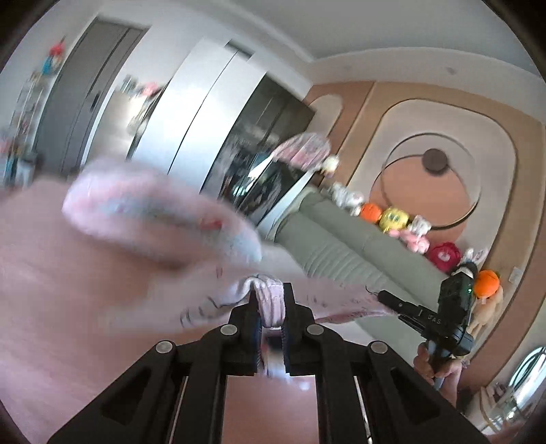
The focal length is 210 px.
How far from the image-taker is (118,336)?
1.328 feet

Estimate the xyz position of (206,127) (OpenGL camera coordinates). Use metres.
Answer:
(-0.713, 1.132, -2.003)

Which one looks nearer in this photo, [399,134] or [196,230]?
[196,230]

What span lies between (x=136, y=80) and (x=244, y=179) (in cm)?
188.0

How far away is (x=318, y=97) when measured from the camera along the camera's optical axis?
2389 mm

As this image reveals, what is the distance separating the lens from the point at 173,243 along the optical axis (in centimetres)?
80.0

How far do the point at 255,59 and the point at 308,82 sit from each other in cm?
87.0

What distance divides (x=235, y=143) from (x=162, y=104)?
0.97 metres

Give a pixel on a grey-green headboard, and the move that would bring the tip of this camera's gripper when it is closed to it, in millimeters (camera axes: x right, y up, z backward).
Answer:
(341,246), offset (483, -68, -1275)

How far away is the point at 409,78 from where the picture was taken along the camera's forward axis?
1314 millimetres

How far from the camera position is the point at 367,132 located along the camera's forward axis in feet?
5.46

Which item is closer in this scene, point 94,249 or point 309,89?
point 94,249

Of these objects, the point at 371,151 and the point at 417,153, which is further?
the point at 371,151

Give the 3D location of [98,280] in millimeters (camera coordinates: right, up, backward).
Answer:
(-582, -164, -513)

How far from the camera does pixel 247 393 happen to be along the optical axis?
46.0cm

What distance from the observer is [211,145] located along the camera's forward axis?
2.11 metres

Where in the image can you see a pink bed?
(51, 290)

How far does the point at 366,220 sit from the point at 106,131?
279.0cm

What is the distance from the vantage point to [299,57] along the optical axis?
2083 mm
